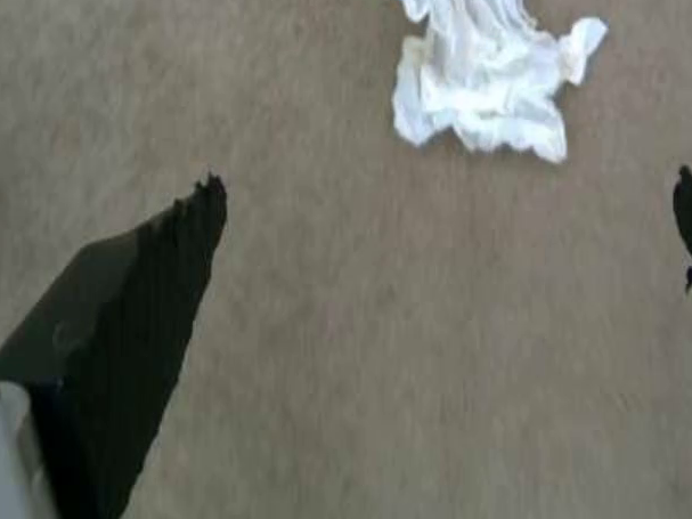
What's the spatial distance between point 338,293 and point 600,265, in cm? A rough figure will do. Somewhere around 13 cm.
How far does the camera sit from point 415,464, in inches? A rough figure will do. About 11 in from the camera.
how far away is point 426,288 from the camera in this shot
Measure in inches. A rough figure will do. Its depth is about 11 in.
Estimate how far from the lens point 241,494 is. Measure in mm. About 308 mm.
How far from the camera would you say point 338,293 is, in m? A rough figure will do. Around 0.29 m.
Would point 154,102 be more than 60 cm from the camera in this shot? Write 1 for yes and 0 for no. 0
